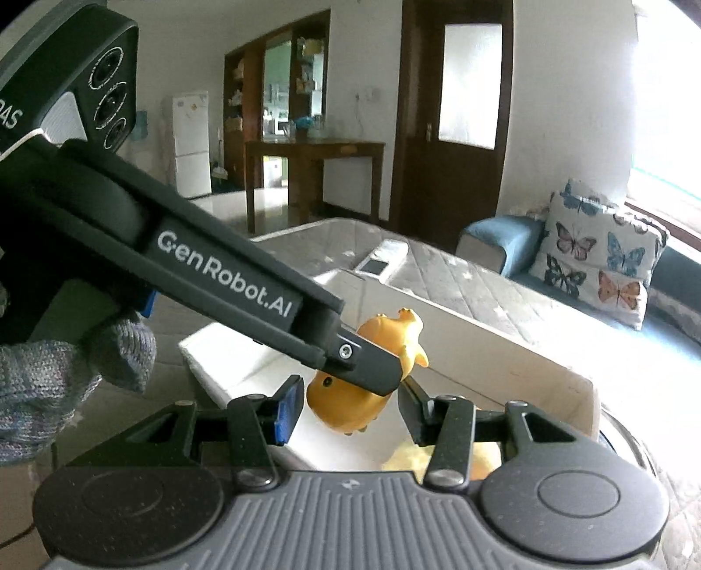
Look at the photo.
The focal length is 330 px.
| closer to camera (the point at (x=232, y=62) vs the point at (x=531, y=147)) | The point at (x=531, y=147). |
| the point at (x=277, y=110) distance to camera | 3.79 m. |
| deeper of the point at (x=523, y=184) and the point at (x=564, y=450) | The point at (x=523, y=184). |
